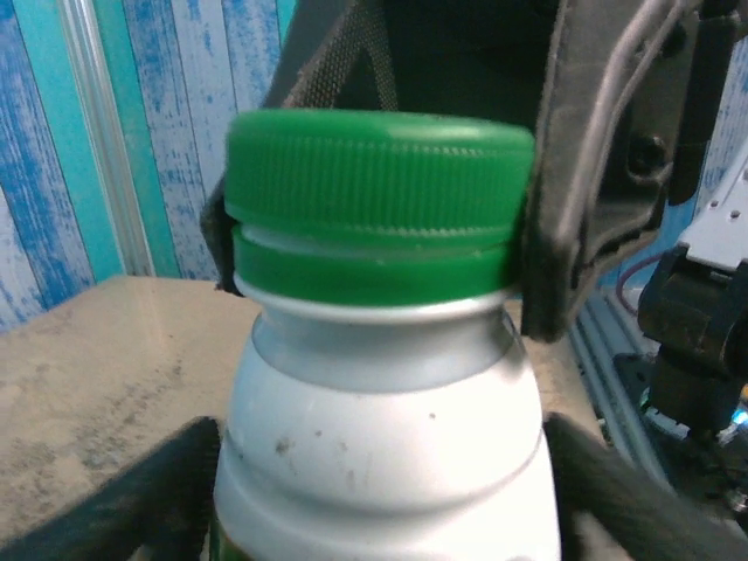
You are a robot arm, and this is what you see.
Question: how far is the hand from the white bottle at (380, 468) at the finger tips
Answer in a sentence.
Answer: From the end effector fingertips to the white bottle at (380, 468) it is 3.8 cm.

